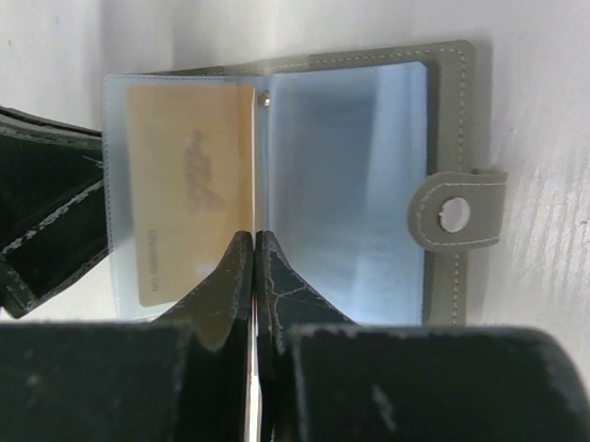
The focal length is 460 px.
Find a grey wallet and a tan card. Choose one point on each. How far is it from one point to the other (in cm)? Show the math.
Grey wallet: pixel (449, 67), depth ≈ 16.0 cm
Tan card: pixel (182, 187), depth ≈ 16.7 cm
Offset in the image plane ≈ 10.3 cm
Depth offset = 16.7 - 16.0 = 0.7 cm
Distance = √(offset in the image plane² + depth offset²) = √(10.3² + 0.7²) = 10.3 cm
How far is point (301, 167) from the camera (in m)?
0.187
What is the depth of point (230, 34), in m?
0.199
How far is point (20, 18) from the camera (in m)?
0.261
